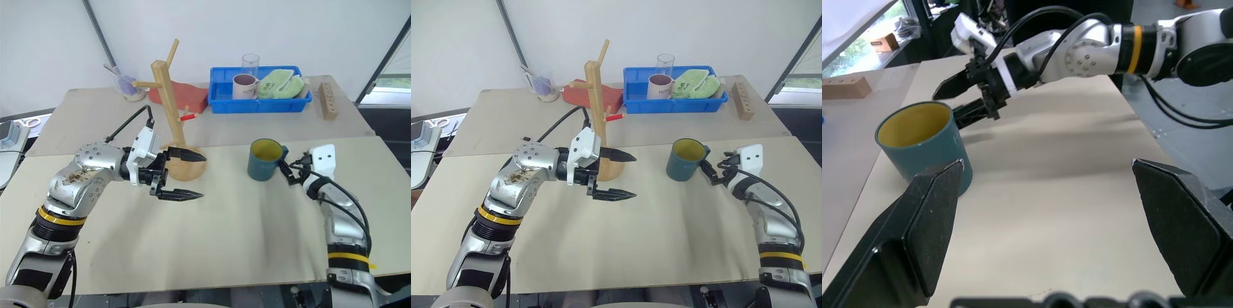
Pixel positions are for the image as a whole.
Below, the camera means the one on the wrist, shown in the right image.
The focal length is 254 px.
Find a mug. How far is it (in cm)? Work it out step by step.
Pixel: (925, 147)
Edge pixels: (893, 164), (962, 141)
Size in the image = sqrt((962 - 893)^2 + (164 - 141)^2) = 73 px
Real size: about 8.0 cm
Distance = focal length * real size / size in the image = 254 * 8.0 / 73 = 27.8 cm
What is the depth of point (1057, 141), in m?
0.361
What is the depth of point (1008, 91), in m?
0.324
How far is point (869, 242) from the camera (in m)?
0.058
